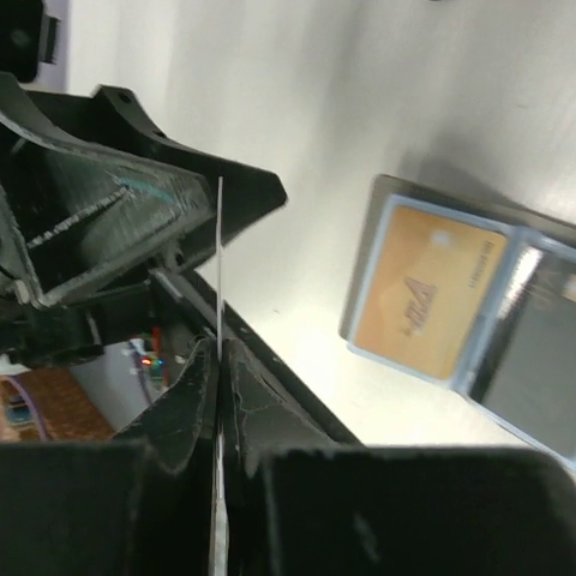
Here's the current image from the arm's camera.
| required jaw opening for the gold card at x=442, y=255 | 2.1 in |
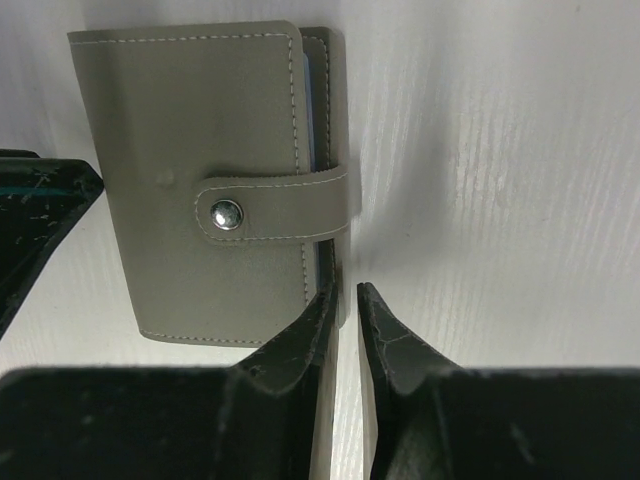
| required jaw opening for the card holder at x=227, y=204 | 3.1 in |
